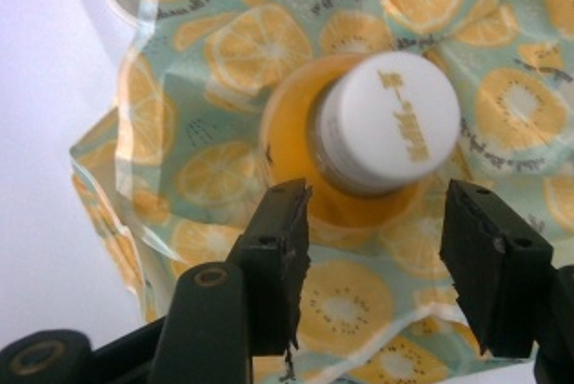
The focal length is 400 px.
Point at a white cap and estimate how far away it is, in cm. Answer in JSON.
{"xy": [387, 126], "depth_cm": 9.9}
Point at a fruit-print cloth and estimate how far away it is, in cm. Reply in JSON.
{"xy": [524, 35], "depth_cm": 22.4}
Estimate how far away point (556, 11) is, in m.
0.21
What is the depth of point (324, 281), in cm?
18.2
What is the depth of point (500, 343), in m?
0.08
